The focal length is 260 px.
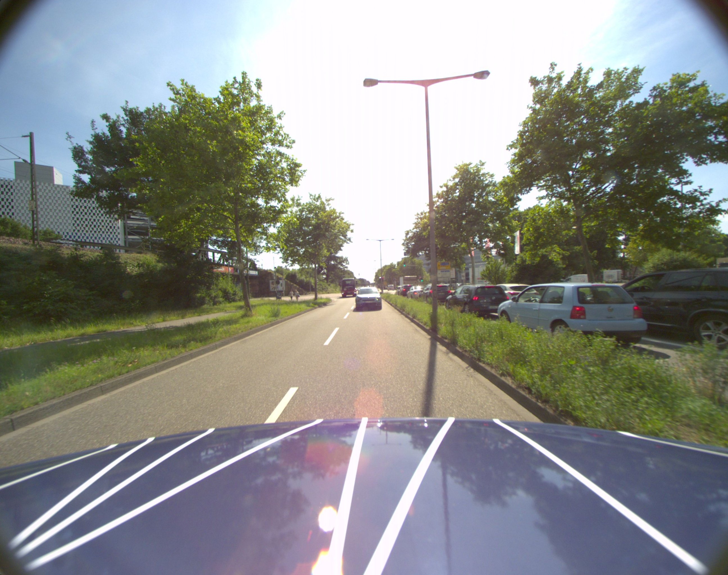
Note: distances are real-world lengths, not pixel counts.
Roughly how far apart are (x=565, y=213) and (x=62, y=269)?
97.6ft

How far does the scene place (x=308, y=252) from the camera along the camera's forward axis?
3028cm

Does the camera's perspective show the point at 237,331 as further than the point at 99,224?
No

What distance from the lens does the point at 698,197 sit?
1060 centimetres

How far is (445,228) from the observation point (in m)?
27.2

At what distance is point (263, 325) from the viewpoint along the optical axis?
35.2 ft

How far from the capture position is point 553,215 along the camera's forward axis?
52.7 feet

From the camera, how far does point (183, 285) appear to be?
21940 mm

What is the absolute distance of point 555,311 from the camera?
5952 millimetres

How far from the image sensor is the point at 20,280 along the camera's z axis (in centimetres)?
1383

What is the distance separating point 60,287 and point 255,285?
150 feet

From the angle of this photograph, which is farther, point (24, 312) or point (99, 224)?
point (99, 224)

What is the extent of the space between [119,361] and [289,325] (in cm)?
657

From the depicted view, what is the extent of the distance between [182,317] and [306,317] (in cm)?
797

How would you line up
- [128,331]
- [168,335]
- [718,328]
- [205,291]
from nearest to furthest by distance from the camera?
[718,328] → [168,335] → [128,331] → [205,291]

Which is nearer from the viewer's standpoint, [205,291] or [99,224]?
[205,291]

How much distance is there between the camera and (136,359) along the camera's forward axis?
5831mm

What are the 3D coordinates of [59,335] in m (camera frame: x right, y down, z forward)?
(-11.59, 1.73, 9.70)

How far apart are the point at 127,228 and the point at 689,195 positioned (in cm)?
10251

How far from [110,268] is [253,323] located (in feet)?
47.2

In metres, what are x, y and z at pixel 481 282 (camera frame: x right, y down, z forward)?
(25.04, -1.64, 55.20)

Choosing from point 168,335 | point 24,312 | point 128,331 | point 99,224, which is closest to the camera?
point 168,335

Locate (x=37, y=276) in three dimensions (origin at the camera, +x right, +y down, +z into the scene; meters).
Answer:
(-17.68, -0.73, 13.77)
